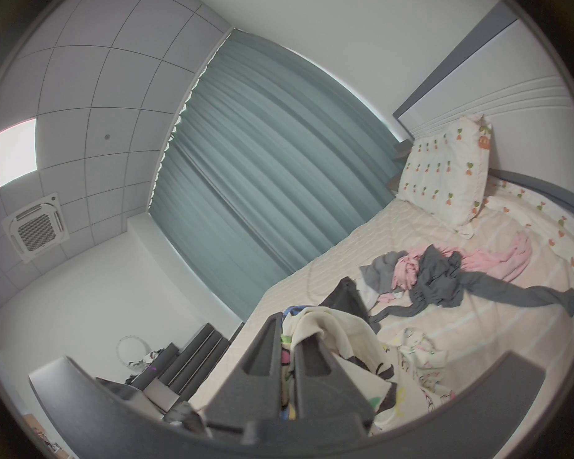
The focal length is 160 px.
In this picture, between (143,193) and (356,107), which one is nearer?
(356,107)

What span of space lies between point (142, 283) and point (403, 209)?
3638 millimetres

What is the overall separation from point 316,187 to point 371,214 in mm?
567

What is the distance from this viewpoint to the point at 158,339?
177.0 centimetres

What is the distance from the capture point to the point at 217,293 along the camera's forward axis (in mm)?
2591

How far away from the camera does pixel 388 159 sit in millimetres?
1251

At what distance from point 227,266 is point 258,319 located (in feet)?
3.943

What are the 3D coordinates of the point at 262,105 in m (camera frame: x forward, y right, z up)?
(1.343, -0.237, 1.228)

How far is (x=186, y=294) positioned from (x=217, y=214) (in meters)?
1.526

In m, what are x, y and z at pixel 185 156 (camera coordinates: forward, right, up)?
(1.827, -1.371, 1.001)

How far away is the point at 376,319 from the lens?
43.1 centimetres

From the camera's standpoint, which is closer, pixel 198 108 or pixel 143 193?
pixel 198 108

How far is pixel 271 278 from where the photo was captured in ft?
6.736

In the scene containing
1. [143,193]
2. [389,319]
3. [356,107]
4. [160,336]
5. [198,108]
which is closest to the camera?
[389,319]

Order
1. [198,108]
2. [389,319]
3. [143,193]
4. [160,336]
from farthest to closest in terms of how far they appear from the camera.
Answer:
[143,193] > [160,336] > [198,108] > [389,319]

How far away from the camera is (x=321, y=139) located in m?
1.315

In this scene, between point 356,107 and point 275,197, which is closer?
point 356,107

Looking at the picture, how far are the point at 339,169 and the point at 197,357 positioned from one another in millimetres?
3025

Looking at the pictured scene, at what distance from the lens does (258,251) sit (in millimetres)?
1966

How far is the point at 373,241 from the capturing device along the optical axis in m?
0.848

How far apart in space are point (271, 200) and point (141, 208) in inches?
106.98

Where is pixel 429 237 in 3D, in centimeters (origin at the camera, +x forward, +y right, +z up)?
(49.3, 54.7, -2.8)

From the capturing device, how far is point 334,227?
155.4cm
